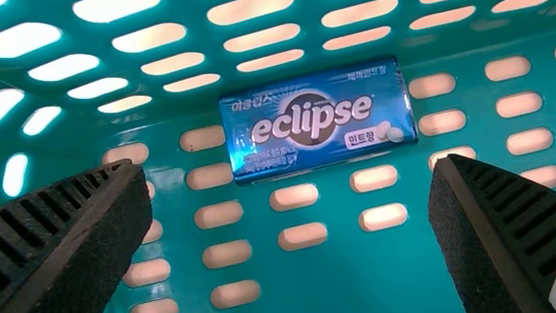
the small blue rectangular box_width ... 38 mm.
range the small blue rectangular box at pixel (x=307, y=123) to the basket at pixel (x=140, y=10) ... 75 mm.
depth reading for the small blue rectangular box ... 158 mm.
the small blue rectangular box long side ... 76 mm.
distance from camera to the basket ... 104 mm.
